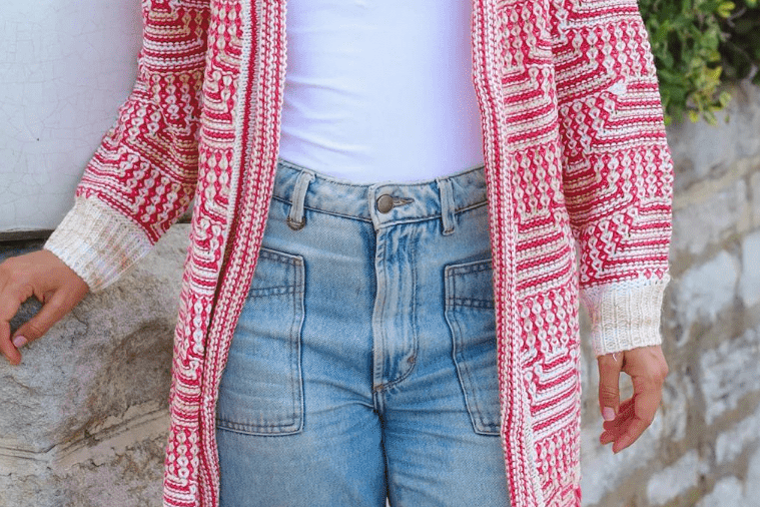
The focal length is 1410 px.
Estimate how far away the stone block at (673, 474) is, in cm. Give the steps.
Opposite edges: (647, 499), (706, 461)
Actual size ≈ 17.9 cm
Apparent size = √((706 − 647)² + (499 − 461)²) = 70 px
Depth = focal length × actual size ÷ apparent size = 1410 × 17.9 ÷ 70 = 360.6 cm
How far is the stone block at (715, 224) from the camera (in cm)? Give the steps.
Opposite edges: (743, 178), (671, 272)
Actual size ≈ 30.5 cm
Apparent size = √((743 − 671)² + (272 − 178)²) = 118 px
Depth = focal length × actual size ÷ apparent size = 1410 × 30.5 ÷ 118 = 364.4 cm
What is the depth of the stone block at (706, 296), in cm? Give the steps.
Opposite edges: (665, 326), (738, 270)
Actual size ≈ 23.7 cm
Apparent size = √((738 − 665)² + (326 − 270)²) = 92 px
Depth = focal length × actual size ÷ apparent size = 1410 × 23.7 ÷ 92 = 363.2 cm
